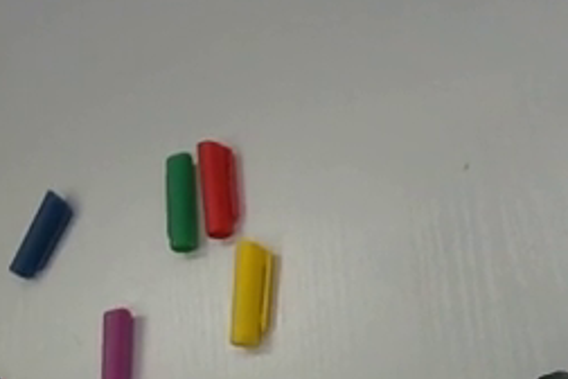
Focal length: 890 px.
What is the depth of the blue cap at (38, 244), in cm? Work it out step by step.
Actual span ≈ 4.0 cm
Edges: (23, 275), (62, 197)
Span in the image = √((62 - 23)² + (275 - 197)²) = 87 px
Distance from the camera = focal length · actual span / span in the image = 890 · 4.0 / 87 = 40.9 cm
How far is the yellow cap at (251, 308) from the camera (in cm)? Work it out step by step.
Actual span ≈ 4.0 cm
Edges: (249, 346), (255, 245)
Span in the image = √((255 - 249)² + (346 - 245)²) = 101 px
Distance from the camera = focal length · actual span / span in the image = 890 · 4.0 / 101 = 35.2 cm
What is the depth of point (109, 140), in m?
0.409
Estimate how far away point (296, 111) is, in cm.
36.3
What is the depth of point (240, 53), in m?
0.385
